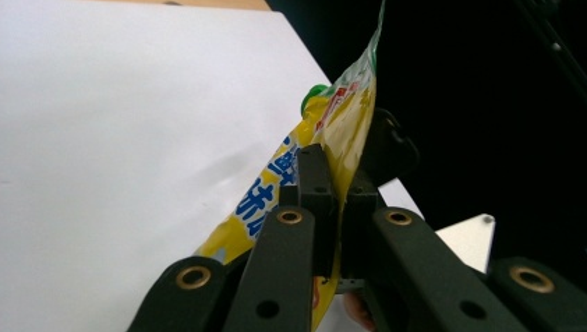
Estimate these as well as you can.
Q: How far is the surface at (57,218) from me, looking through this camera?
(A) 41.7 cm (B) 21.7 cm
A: B
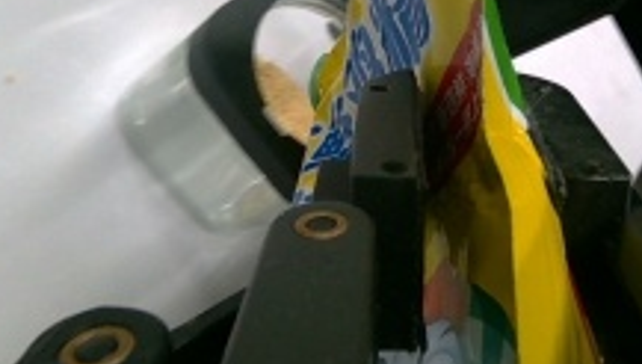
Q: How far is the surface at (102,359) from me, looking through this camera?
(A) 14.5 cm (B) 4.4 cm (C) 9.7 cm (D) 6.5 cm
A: D
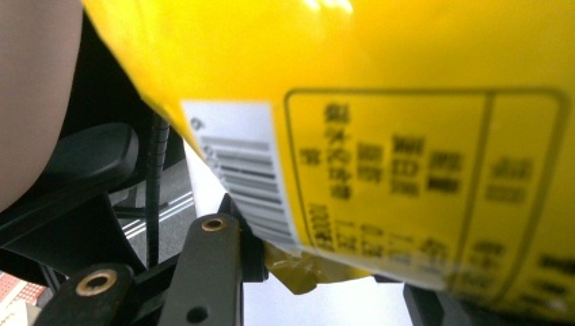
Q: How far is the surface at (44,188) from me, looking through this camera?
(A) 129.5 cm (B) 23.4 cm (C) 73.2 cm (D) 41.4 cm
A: B
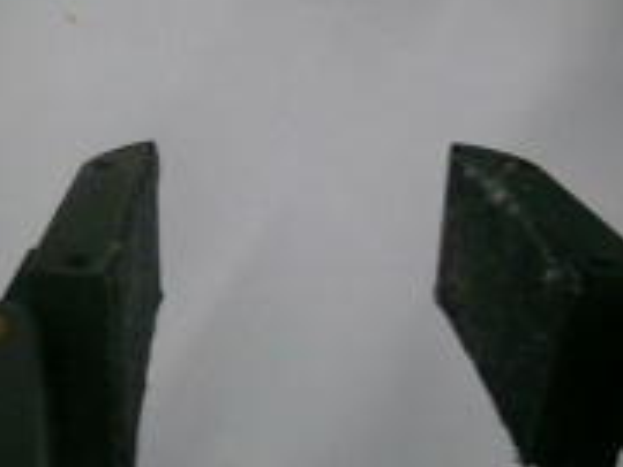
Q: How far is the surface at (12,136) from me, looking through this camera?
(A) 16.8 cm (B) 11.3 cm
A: A
